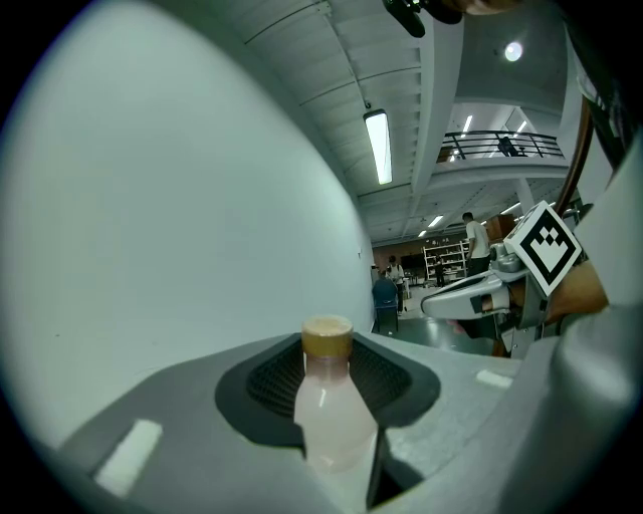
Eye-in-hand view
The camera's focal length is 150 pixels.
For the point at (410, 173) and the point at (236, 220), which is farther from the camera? The point at (410, 173)
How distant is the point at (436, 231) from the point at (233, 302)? ~505 centimetres
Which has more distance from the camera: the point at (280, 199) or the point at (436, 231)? The point at (436, 231)
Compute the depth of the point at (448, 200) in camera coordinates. ~302 centimetres
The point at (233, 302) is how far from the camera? ~37 centimetres
